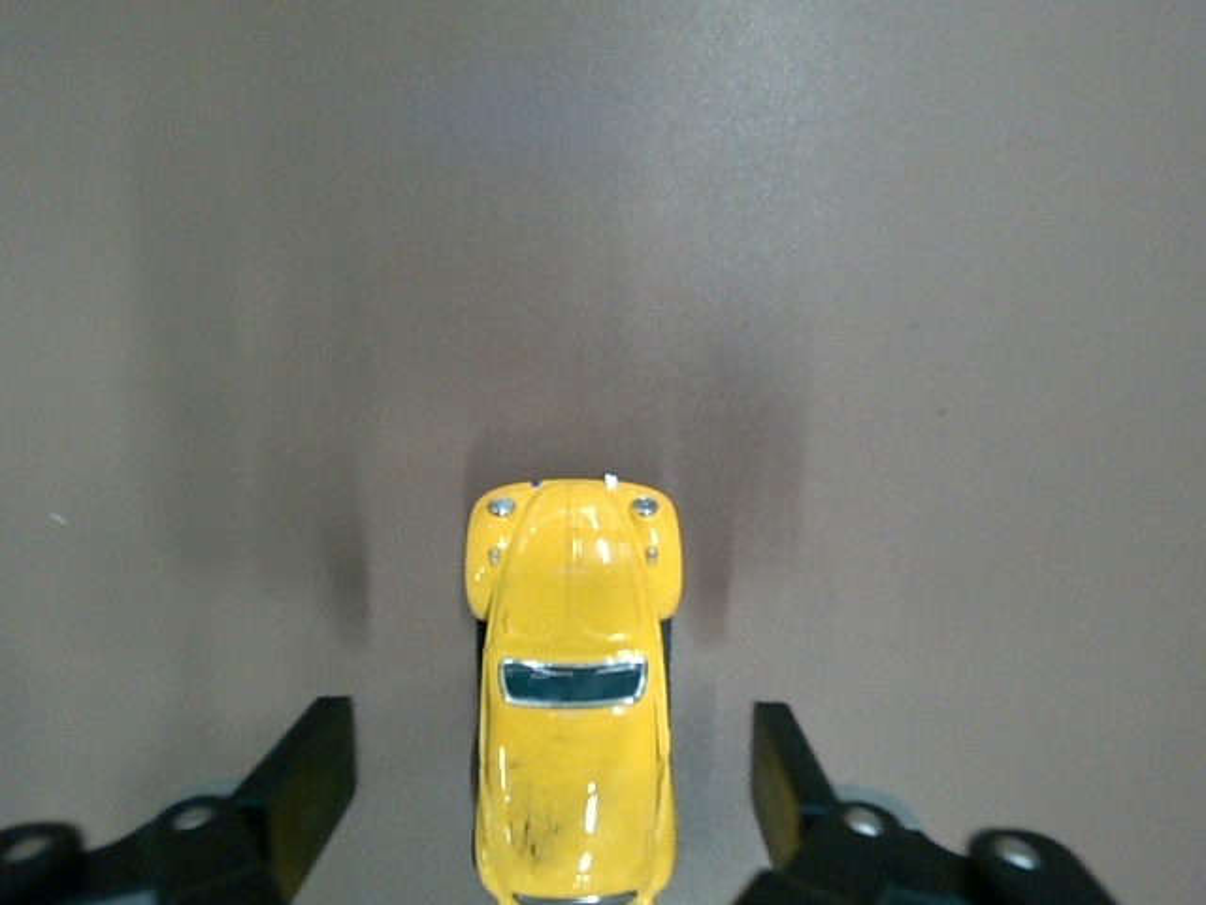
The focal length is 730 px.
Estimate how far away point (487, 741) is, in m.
0.148
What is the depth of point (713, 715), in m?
0.180
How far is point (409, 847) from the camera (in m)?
0.180
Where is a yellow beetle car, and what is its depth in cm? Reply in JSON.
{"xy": [571, 560], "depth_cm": 14.7}
